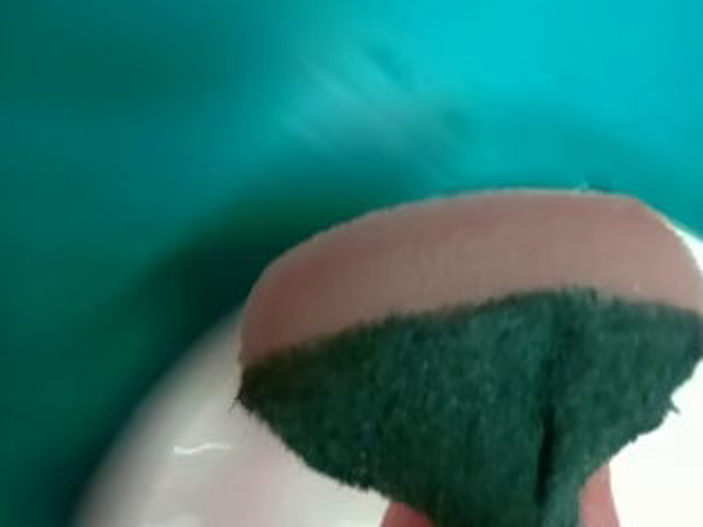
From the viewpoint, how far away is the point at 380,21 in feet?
0.521

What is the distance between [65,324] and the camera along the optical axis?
162mm

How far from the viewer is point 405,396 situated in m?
0.087

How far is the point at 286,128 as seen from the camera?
0.526 ft

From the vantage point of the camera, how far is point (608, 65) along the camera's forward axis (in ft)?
0.548

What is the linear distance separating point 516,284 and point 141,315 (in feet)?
0.329

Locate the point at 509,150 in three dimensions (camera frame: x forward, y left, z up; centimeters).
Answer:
(16.8, -3.7, 2.6)

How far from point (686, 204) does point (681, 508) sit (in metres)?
0.090

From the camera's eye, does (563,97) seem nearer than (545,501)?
No

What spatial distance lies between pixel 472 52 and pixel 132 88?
0.070 m

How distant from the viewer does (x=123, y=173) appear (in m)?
0.158

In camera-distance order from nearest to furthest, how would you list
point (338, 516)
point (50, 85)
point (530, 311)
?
point (530, 311), point (50, 85), point (338, 516)

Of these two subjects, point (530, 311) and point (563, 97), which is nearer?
point (530, 311)

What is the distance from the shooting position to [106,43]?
15.3cm

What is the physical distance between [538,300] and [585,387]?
1.3cm

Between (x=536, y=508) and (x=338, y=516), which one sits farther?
(x=338, y=516)

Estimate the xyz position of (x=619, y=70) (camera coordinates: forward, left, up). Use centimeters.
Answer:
(16.8, -6.4, 4.6)

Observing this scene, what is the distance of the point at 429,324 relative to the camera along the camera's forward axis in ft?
0.282

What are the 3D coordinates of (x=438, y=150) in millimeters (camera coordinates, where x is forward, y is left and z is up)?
(165, -20, 25)

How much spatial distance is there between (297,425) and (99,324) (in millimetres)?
86

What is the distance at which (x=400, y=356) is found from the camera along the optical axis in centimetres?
8.7

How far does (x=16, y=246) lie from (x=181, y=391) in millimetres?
43

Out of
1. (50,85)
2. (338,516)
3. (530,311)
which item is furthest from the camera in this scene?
(338,516)
